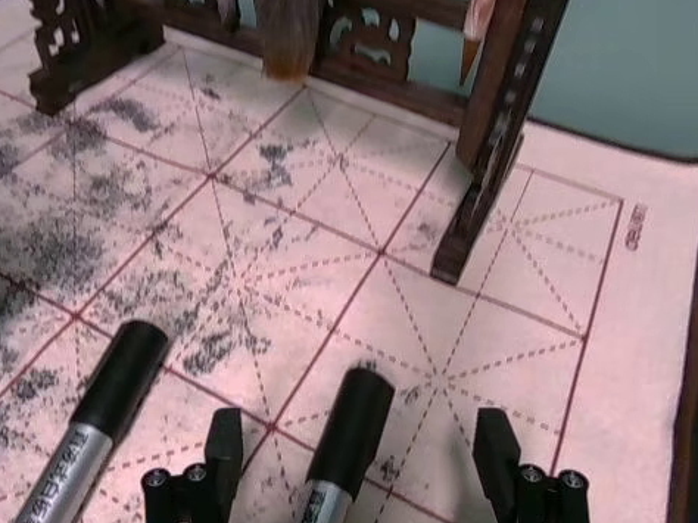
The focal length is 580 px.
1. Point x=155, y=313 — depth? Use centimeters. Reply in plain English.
Measured from the camera, point x=155, y=313 is 24.7 centimeters away.
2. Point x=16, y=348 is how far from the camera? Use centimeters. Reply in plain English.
Point x=16, y=348 lies at roughly 23.1 centimeters from the camera.
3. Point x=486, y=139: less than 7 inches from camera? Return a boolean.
false
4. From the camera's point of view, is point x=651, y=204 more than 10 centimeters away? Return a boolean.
true
